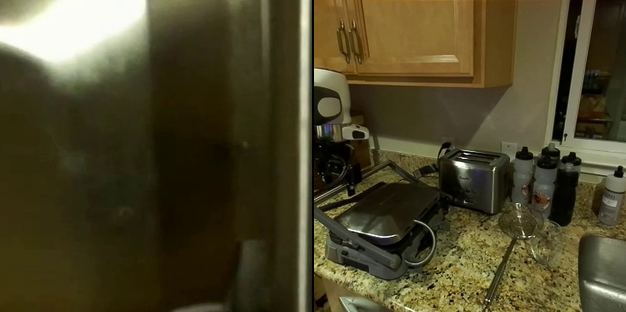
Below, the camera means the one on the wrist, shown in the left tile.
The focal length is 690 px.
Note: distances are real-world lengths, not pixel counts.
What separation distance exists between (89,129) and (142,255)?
34 mm

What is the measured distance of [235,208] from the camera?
0.598 feet

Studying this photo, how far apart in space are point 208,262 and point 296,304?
0.225 ft

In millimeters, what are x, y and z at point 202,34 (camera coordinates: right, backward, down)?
(12, -173, -30)

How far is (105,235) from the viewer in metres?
0.18

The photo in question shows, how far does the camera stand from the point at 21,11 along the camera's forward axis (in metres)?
0.17

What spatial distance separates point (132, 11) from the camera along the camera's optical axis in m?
0.17

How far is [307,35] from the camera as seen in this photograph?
103 millimetres

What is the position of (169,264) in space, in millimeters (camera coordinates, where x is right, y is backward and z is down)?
(4, -181, 28)

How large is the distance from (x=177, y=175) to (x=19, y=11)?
0.05m

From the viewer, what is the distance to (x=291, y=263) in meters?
0.11

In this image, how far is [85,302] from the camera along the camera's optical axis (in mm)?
180

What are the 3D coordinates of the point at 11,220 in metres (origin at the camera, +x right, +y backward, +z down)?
(-0.033, -0.175, 0.016)

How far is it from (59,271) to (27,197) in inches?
0.78

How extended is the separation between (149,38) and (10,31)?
0.099ft

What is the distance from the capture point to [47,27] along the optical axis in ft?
0.55

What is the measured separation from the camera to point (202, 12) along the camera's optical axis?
17.3 centimetres
